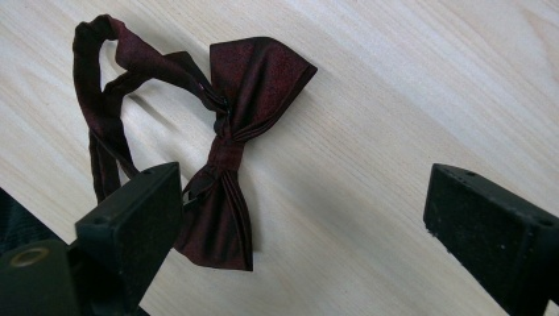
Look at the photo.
[request] What's the camera depth reading for point column 322, row 165? Tell me briefly.
[reply] Depth: 157 mm.
[request] How far does the camera sit from point column 392, row 237? Tell me briefly.
[reply] It's about 155 mm away.
[request] Distance of point column 402, row 195 from the lens? Tell me briefly.
[reply] It's roughly 154 mm from the lens.
[request] Could you tell me how far apart point column 322, row 165 and point column 137, row 79 really are? Tell me briefly.
[reply] Estimated: 111 mm.
[request] Where along the depth axis is point column 137, row 79, counting from the camera? Tell me briefly.
[reply] Roughly 156 mm from the viewpoint.
